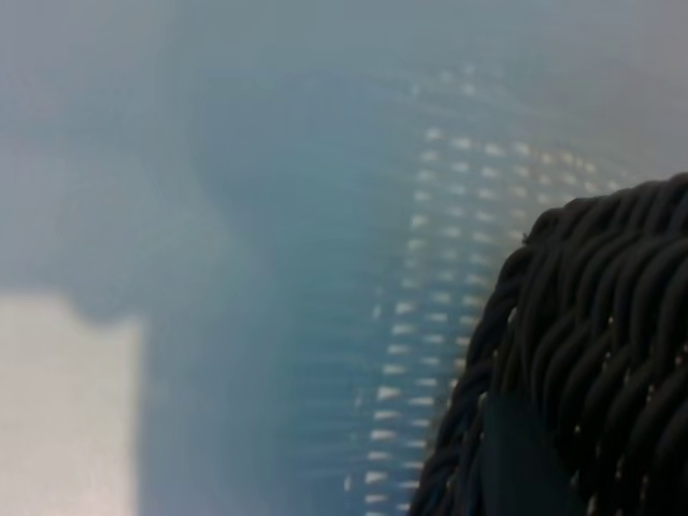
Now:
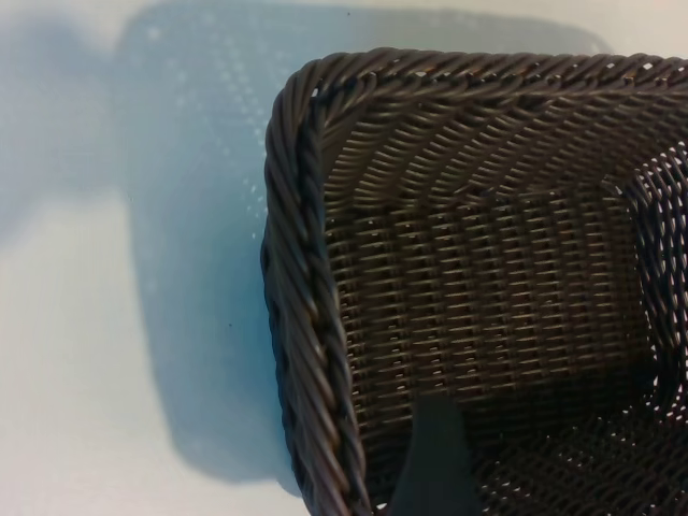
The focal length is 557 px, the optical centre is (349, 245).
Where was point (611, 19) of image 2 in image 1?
out of view
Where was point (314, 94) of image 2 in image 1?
moved
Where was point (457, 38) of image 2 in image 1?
out of view
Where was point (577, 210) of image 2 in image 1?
out of view
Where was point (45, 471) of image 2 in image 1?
out of view
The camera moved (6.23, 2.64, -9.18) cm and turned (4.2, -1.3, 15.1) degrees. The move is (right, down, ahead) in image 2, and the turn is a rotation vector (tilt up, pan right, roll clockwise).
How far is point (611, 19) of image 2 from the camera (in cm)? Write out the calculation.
In image 1: out of view, so can't triangulate
Depth by eye: about 29.9 cm
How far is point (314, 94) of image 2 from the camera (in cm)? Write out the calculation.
In image 1: it moved, so can't triangulate
Depth by eye: about 13.4 cm
